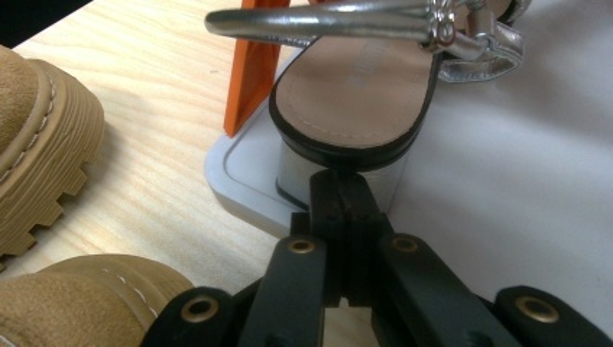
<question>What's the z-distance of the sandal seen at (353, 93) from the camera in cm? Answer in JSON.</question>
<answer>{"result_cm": 10.4}</answer>
